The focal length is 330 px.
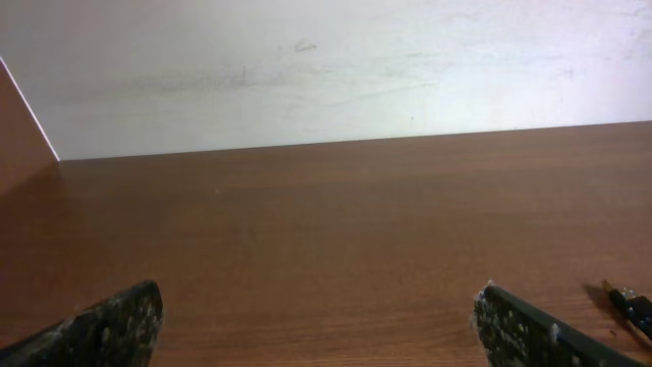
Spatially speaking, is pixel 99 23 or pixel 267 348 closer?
pixel 267 348

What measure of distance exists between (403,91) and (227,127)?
1.080ft

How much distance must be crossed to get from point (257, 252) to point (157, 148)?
396 millimetres

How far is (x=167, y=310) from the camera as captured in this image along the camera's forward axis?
12.26 inches

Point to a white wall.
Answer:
[326,70]

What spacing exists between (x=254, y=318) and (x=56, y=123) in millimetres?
602

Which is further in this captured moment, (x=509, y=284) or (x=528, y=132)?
(x=528, y=132)

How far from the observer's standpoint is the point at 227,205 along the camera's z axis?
467mm

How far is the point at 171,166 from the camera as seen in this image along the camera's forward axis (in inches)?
23.25

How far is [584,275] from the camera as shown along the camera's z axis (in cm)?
30.9

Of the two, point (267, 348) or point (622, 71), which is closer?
point (267, 348)

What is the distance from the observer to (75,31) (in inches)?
21.26

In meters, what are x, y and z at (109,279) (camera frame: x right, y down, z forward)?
(-0.234, 0.103, 0.353)

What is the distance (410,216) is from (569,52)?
42.2 centimetres

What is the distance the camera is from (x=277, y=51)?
552mm

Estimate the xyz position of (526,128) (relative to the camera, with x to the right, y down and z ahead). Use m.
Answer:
(0.372, -0.103, 0.613)

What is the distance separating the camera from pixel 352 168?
533 mm

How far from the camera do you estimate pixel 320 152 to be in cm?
59.3
